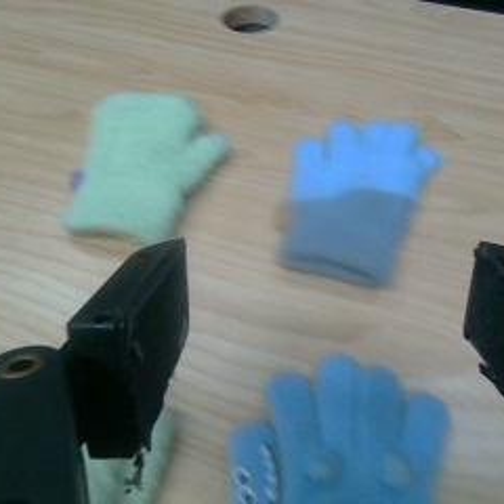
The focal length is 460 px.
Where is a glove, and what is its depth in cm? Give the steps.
Pixel: (347, 450)
Edges: (236, 429), (446, 429)
Size in pixels = 446 − 236 = 210 px
Physical size ≈ 8.6 cm
Distance from the camera = focal length × physical size / size in pixels = 460 × 8.6 / 210 = 18.8 cm
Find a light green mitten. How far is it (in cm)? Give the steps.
Pixel: (152, 154)
Edges: (86, 152), (197, 183)
Size in pixels = √((197 − 86)² + (183 − 152)²) = 115 px
Physical size ≈ 7.0 cm
Distance from the camera = focal length × physical size / size in pixels = 460 × 7.0 / 115 = 28.0 cm
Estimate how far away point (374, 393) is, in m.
0.195
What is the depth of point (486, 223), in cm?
26.2
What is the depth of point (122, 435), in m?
0.071
